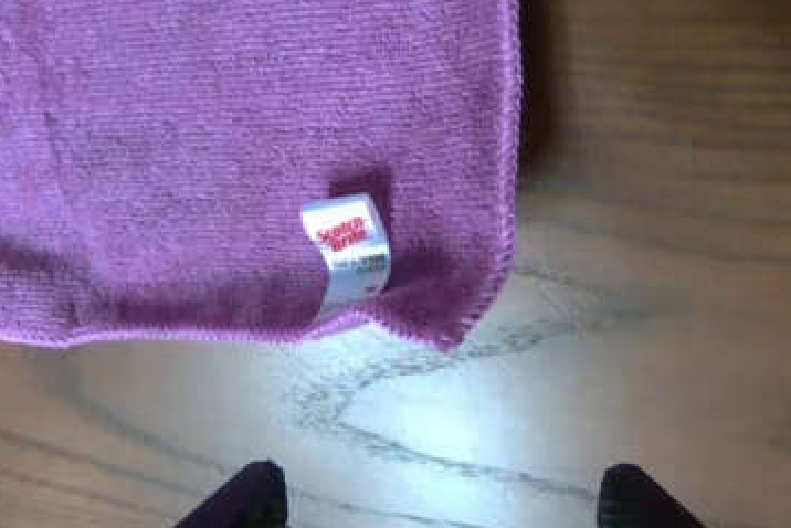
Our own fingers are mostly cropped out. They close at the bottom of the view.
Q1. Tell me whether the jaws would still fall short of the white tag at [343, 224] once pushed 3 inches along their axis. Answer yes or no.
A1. Yes.

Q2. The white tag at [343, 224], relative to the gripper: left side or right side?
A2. left

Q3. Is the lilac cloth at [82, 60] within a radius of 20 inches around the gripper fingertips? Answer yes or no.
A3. Yes.

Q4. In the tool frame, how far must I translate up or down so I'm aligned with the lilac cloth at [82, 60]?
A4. Up: 1.5 inches.

